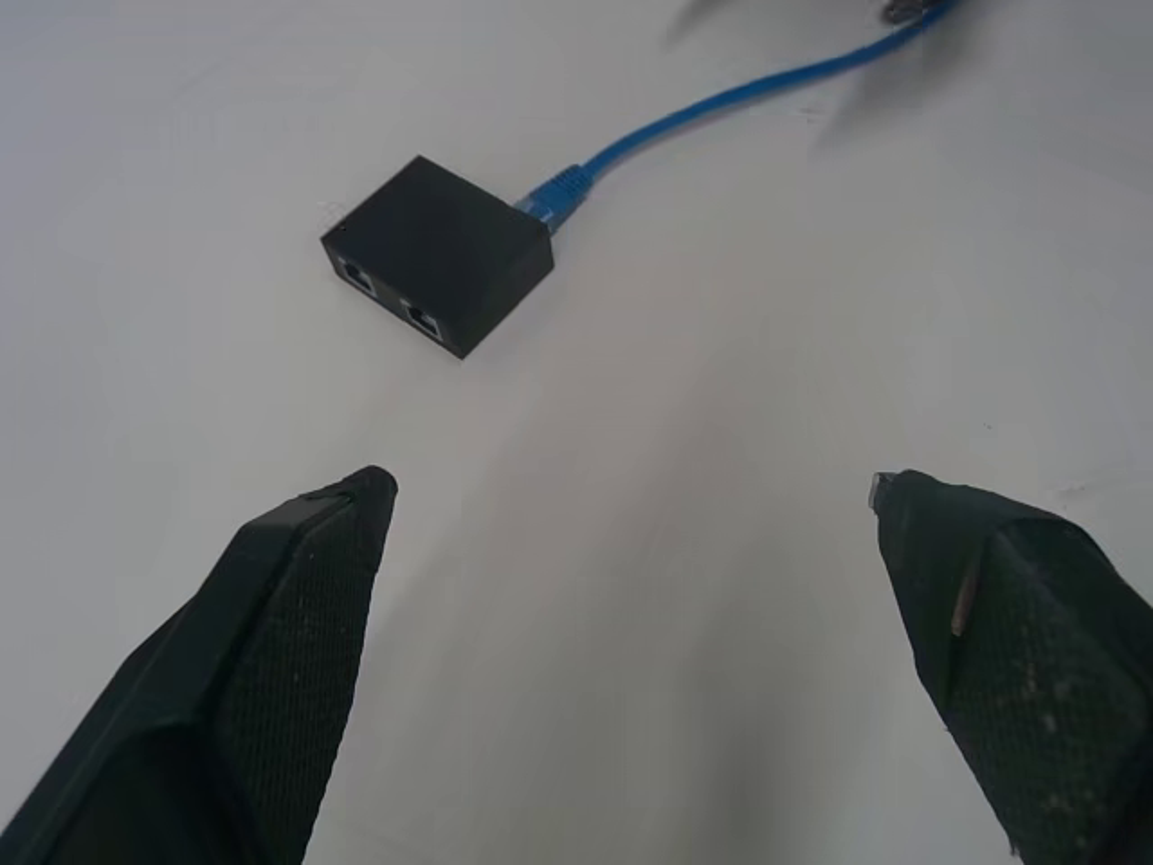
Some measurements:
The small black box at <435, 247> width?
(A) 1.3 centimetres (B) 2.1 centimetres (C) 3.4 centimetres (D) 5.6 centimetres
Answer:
(D)
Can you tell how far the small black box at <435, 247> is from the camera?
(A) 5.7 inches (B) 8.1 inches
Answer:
(B)
